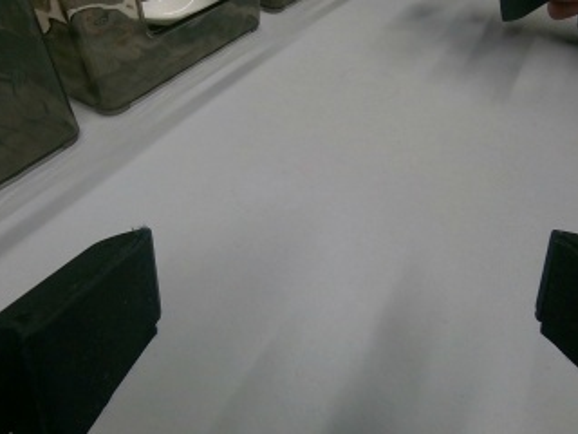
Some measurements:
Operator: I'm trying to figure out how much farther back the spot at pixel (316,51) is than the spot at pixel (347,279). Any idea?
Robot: 12.2 centimeters.
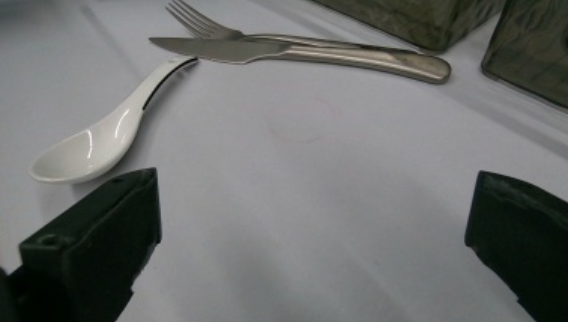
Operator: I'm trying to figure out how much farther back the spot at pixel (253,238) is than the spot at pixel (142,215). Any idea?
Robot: 8.1 centimeters.
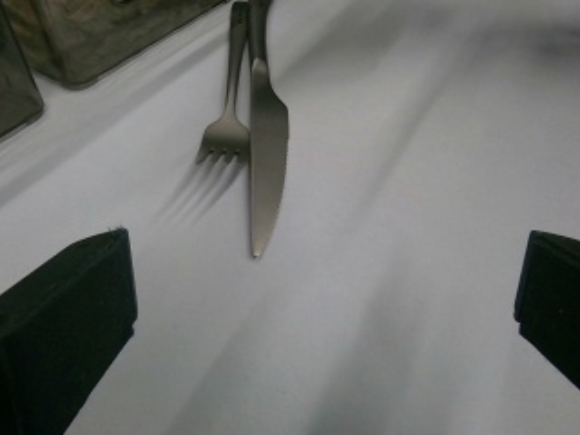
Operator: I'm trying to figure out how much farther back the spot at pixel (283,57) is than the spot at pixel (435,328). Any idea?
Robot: 10.0 centimeters.
